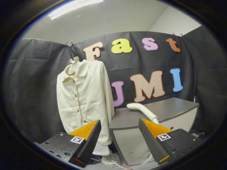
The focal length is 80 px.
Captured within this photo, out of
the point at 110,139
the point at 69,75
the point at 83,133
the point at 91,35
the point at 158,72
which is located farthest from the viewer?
the point at 91,35

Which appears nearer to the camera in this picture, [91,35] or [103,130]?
[103,130]

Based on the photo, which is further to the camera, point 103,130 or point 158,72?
point 158,72

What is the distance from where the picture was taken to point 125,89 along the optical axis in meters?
0.707

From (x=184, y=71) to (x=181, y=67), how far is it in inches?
2.68

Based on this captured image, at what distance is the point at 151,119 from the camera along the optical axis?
266mm

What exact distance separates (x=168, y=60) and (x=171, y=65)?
72 millimetres

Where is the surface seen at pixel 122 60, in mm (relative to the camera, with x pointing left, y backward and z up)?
(-90, -711, 277)

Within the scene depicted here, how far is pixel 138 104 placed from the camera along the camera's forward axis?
435 mm

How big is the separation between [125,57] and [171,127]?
0.751 metres

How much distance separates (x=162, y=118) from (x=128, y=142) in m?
0.217

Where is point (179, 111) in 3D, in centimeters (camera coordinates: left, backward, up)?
(-33.2, -24.9, -15.4)

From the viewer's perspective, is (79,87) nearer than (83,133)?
No

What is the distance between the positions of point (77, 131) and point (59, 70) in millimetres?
853

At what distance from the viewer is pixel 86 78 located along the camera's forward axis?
0.402 metres

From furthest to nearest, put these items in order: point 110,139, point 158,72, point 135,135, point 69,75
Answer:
1. point 158,72
2. point 69,75
3. point 110,139
4. point 135,135

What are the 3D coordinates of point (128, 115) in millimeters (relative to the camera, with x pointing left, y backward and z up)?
(-81, -390, -200)

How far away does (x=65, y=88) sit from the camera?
42.9 cm

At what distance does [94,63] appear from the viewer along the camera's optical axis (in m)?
0.428

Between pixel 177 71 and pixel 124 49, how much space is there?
64.5cm

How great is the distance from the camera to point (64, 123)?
40.1cm

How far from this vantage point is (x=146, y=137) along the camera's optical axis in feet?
0.274

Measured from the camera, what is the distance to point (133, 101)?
2.275 feet
